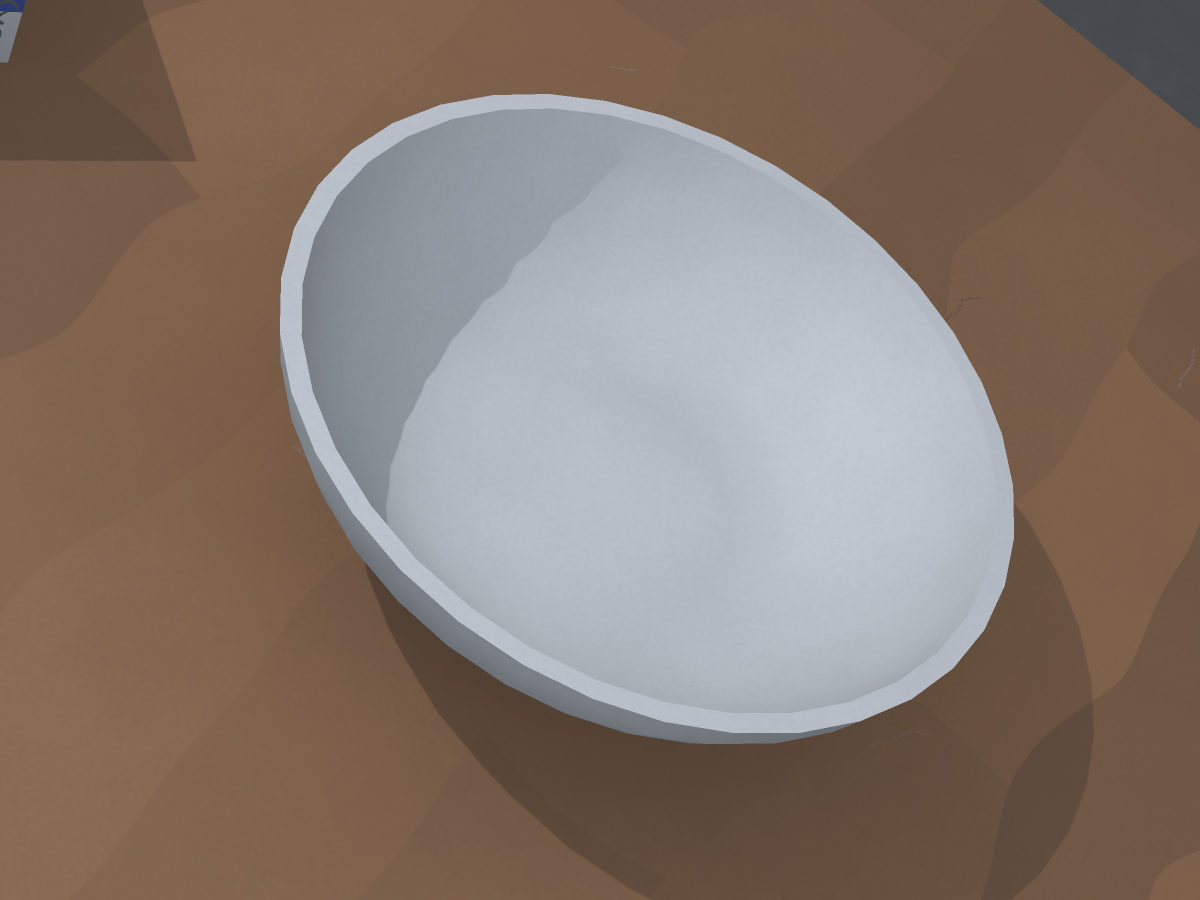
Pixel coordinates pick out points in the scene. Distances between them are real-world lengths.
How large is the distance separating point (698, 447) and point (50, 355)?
9.9cm

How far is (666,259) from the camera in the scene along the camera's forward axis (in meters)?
0.384

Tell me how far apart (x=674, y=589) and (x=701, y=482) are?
2.2cm

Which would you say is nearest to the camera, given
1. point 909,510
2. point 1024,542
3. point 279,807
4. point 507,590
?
point 279,807

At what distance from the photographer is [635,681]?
33.8cm

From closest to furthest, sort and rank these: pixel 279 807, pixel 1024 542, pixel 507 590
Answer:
pixel 279 807, pixel 507 590, pixel 1024 542

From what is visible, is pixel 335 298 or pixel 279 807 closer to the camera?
pixel 279 807

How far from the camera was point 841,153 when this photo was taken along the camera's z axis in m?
0.438

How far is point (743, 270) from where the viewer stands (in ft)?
1.260

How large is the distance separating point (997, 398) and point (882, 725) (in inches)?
3.08

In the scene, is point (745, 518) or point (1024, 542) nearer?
point (745, 518)

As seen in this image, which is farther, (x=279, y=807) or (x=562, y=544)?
(x=562, y=544)

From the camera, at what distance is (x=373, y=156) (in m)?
0.347

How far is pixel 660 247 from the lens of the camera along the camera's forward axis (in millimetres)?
383

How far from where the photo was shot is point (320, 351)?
0.339 meters

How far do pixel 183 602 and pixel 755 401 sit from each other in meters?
0.102

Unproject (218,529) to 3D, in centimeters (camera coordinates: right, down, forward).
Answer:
(-5.3, 1.1, 33.4)

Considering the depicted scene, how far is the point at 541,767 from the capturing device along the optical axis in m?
0.331

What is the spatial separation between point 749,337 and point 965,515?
0.048 m

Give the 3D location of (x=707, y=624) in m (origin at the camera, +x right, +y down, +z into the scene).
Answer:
(0.016, 0.025, 0.353)

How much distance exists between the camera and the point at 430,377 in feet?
1.183

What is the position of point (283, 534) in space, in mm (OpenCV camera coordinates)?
(-44, 12, 338)

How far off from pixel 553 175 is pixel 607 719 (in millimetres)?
101
